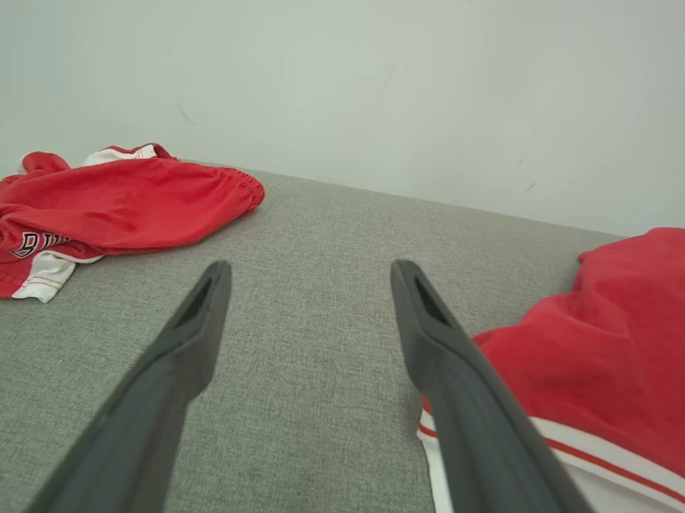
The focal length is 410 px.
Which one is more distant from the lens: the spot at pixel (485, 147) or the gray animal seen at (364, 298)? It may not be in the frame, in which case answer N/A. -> N/A
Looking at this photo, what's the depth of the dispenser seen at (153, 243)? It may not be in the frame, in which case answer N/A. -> N/A
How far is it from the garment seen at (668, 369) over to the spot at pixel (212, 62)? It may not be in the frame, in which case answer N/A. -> 60.5 cm
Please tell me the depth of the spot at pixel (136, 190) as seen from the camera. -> 32.3 cm
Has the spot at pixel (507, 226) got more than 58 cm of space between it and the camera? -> no
